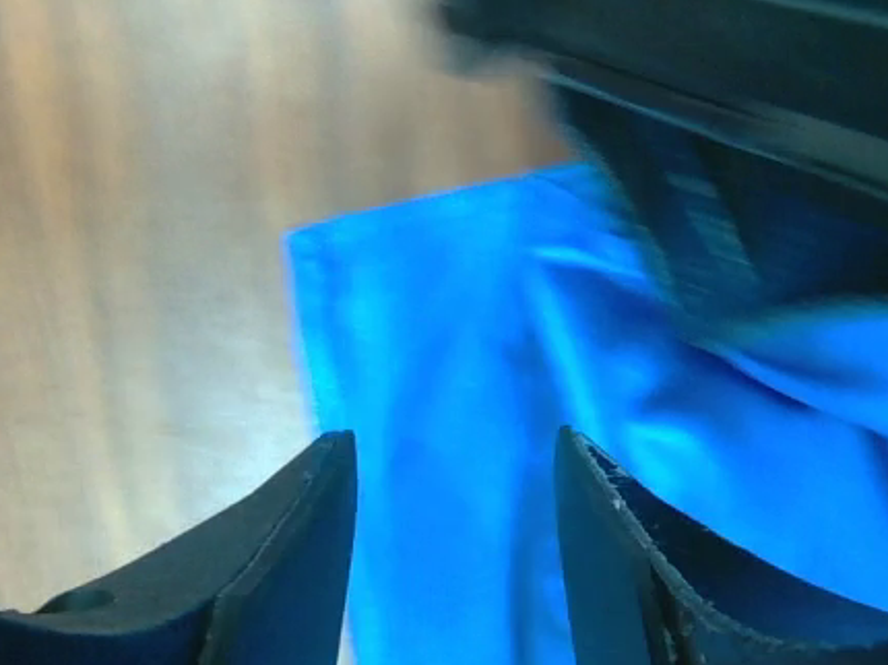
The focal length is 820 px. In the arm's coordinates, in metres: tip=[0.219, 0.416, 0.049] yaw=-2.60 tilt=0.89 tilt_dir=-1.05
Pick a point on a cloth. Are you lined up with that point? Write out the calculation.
Cloth: at (478, 319)
Spot straight below the gripper: (450, 432)
Gap right in the image ≈ 0.006 m
Gap up in the image ≈ 0.026 m
Image right, in the arm's axes = (cos(yaw), sin(yaw)) = (cos(-2.60), sin(-2.60)) = (-0.857, -0.516)
Image up, in the arm's axes = (-sin(yaw), cos(yaw)) = (0.516, -0.857)
Move = gap right × image right + gap up × image up = 0.006 × (-0.857, -0.516) + 0.026 × (0.516, -0.857) = (0.008, -0.025) m
New position = tip + move = (0.219, 0.416) + (0.008, -0.025) = (0.227, 0.391) m
Length of the move = √(0.008² + (-0.025)²) = 0.026 m
Lined up (within 0.02 m)? 0.026 ≥ 0.02, so no
